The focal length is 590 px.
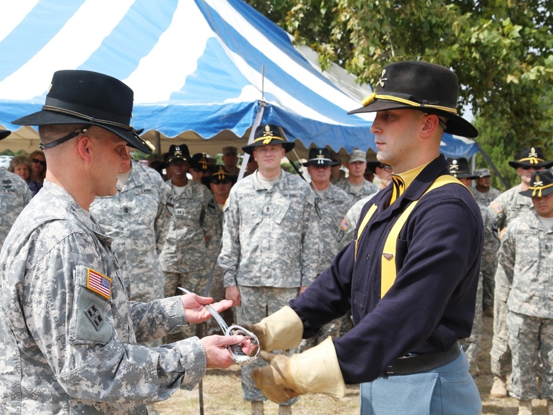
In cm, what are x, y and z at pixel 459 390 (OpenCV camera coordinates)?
(68, 68, 220)

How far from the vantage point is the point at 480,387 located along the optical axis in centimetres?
626

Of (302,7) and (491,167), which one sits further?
(302,7)

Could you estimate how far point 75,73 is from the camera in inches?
79.8

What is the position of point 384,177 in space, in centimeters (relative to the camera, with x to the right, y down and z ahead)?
(122, -34, 669)

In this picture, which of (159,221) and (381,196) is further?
(159,221)

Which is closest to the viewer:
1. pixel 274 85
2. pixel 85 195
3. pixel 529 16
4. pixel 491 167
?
pixel 85 195

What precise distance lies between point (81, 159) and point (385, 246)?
3.70ft

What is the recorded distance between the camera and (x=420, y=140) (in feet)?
7.61

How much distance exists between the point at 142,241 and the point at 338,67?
20.0 feet

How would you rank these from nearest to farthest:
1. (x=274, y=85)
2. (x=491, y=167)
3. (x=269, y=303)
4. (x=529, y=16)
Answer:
(x=269, y=303), (x=274, y=85), (x=491, y=167), (x=529, y=16)

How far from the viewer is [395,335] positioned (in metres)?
1.95

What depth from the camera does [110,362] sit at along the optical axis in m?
1.79

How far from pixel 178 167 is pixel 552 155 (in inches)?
299

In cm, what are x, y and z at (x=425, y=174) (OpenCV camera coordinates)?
(57, -13, 227)

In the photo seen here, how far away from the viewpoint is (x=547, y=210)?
529 cm

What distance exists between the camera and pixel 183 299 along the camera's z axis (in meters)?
2.47

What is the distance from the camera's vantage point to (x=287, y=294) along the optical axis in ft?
17.2

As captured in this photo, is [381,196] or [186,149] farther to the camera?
[186,149]

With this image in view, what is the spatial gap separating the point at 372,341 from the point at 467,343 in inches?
179

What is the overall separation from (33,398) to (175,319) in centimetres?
65

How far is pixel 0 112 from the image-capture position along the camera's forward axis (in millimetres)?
5279

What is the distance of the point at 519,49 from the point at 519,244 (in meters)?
5.06
